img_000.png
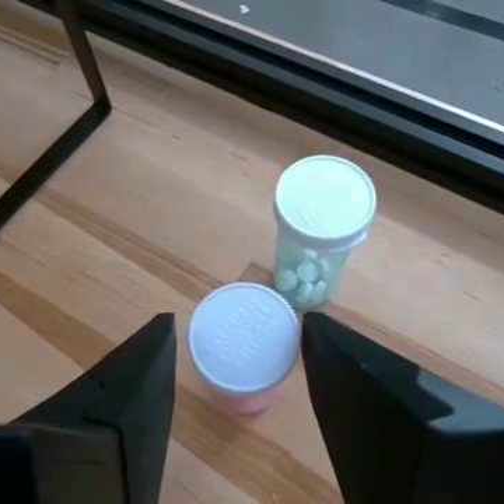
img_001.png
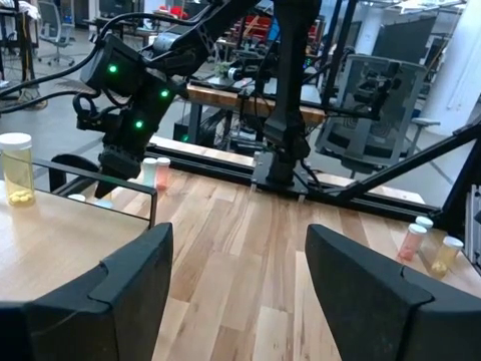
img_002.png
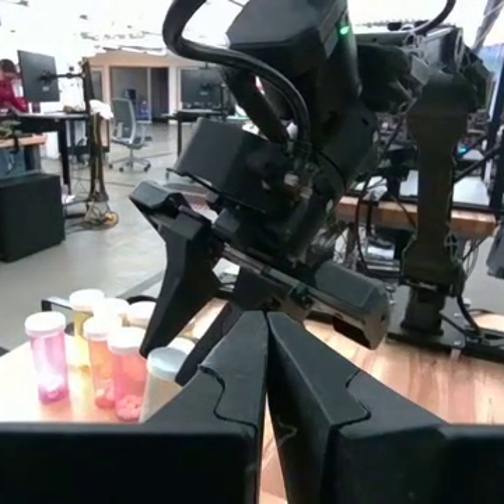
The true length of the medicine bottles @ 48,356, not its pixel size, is 6.8 cm.
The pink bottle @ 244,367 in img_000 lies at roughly 10.6 cm from the camera.
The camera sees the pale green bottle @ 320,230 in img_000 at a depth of 11.4 cm.
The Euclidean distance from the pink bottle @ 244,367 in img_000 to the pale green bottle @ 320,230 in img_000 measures 3.9 cm.
